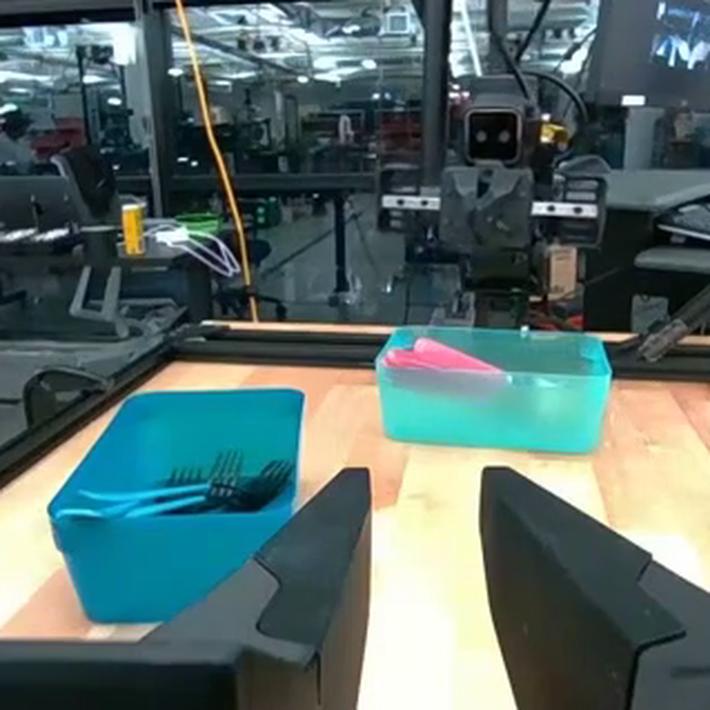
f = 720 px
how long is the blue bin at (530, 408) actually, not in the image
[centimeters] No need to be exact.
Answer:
18 cm.
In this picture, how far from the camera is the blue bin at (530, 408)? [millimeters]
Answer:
563 mm.
